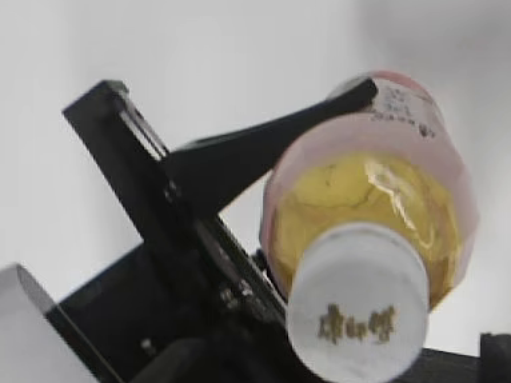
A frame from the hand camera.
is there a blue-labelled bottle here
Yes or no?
no
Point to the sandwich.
not in frame
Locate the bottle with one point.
(375, 211)
